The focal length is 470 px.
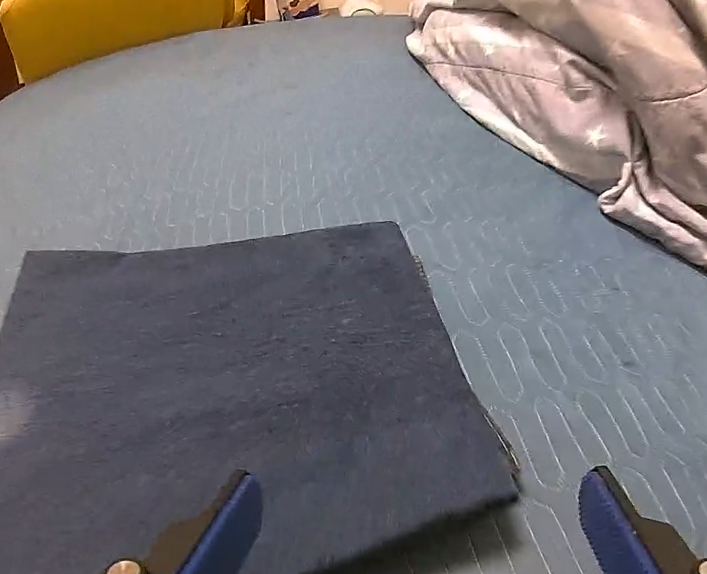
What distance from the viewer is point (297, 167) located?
515mm

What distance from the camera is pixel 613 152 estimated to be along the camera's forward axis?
16.97 inches

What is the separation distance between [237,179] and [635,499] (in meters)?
0.47

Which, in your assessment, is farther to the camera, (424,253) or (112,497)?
(424,253)

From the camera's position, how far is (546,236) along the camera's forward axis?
0.42 m

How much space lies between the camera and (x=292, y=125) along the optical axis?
613 millimetres

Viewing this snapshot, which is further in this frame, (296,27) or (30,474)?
(296,27)

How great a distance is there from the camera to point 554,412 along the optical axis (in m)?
0.27

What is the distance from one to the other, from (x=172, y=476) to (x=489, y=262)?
0.965 feet

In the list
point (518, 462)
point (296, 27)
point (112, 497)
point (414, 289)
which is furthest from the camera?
point (296, 27)

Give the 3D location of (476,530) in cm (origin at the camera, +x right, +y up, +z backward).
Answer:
(6.3, -12.9, -21.9)

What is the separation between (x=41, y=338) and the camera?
0.29 m

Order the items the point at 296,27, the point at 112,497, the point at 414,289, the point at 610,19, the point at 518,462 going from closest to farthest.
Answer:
the point at 112,497 → the point at 518,462 → the point at 414,289 → the point at 610,19 → the point at 296,27

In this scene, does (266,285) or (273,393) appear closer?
(273,393)

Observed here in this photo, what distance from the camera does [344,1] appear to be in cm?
193.8

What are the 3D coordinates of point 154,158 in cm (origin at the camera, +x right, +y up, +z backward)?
(-25.7, 17.0, -55.1)

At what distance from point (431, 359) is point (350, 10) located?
1.99 meters

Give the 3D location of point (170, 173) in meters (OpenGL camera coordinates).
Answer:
(-0.217, 0.138, -0.517)

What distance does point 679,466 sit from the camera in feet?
0.77

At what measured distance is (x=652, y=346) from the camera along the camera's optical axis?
0.31m

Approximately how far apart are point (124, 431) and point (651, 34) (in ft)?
1.75

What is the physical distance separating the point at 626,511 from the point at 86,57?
73.89 inches

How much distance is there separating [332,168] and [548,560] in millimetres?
433
